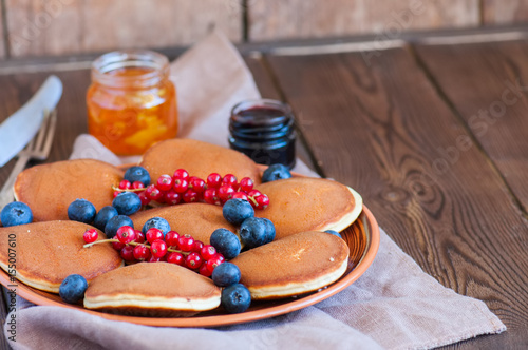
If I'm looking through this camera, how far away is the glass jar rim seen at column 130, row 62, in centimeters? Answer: About 85.0 centimeters
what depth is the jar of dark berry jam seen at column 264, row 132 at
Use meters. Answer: About 0.773 meters
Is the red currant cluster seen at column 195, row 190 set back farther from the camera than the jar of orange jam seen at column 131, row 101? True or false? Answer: False
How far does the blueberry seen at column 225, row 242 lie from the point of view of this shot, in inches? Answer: About 23.6 inches
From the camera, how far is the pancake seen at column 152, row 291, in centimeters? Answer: About 56.1 centimeters
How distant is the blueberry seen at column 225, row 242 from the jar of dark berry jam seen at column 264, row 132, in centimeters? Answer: About 19.0 centimeters
